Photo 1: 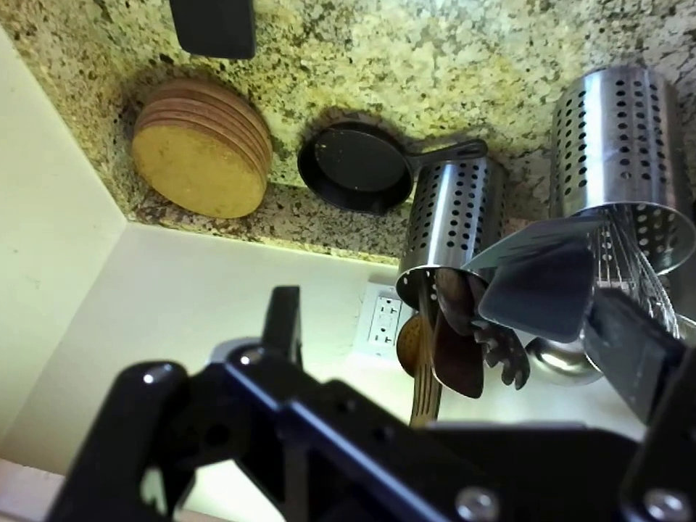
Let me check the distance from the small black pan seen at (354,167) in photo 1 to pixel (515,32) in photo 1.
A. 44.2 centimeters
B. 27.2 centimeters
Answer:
B. 27.2 centimeters
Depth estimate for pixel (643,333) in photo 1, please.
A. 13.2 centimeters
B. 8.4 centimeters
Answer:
A. 13.2 centimeters
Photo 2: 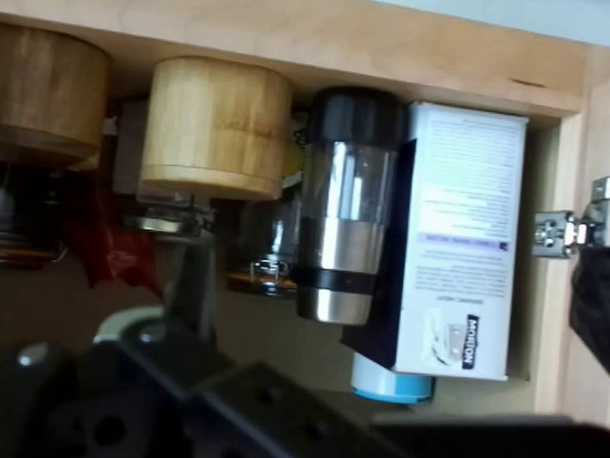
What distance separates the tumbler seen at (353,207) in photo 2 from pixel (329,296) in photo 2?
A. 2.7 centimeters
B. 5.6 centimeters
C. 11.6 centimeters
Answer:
B. 5.6 centimeters
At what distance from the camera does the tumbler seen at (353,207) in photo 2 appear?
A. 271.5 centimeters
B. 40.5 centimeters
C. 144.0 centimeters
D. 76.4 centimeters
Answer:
B. 40.5 centimeters
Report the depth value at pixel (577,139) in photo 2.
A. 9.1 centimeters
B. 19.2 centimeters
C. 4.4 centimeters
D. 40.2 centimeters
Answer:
D. 40.2 centimeters
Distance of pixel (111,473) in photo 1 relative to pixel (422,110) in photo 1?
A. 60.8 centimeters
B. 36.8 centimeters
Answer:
A. 60.8 centimeters
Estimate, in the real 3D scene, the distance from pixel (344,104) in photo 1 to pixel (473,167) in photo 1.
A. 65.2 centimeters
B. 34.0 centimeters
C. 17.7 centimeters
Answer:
C. 17.7 centimeters
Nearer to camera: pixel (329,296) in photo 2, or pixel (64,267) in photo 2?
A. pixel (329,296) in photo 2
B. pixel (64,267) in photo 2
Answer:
A. pixel (329,296) in photo 2
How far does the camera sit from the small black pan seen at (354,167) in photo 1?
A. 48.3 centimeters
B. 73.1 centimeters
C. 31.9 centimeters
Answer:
B. 73.1 centimeters
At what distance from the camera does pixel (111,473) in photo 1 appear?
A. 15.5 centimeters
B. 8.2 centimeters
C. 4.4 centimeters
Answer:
B. 8.2 centimeters
